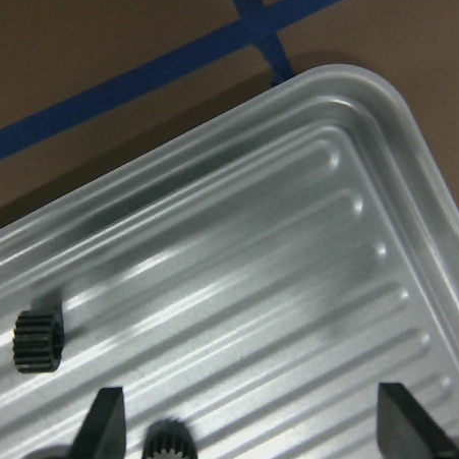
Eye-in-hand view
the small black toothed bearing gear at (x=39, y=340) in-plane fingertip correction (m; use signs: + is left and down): 0.070, -0.021
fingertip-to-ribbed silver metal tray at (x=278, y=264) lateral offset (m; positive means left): -0.013
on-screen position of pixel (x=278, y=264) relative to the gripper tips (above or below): above
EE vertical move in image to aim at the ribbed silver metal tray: up
